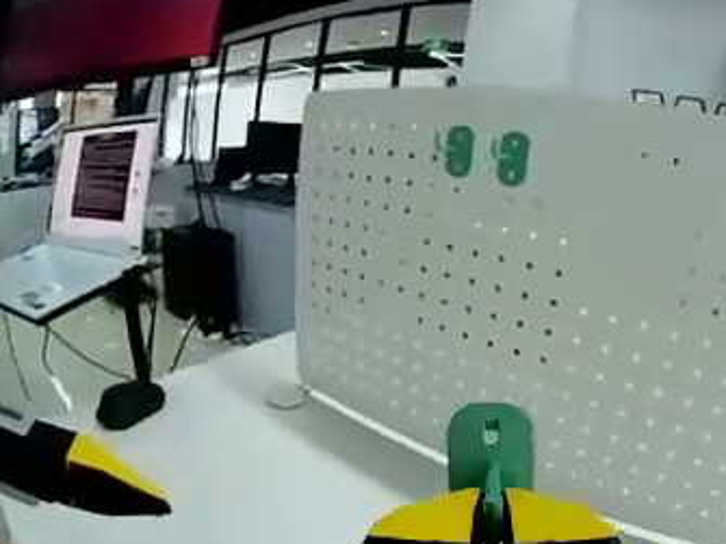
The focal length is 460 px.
How much more remote from the camera is the spot at pixel (263, 148) than the spot at pixel (376, 150)? Roughly is fine.
Answer: About 236 centimetres
How much more remote from the camera is the spot at pixel (209, 18) than the spot at pixel (616, 224)? Roughly is fine.
Answer: About 25 centimetres
How much more remote from the camera is the spot at pixel (415, 454) than the spot at pixel (629, 261)? Roughly is fine.
Answer: About 18 centimetres
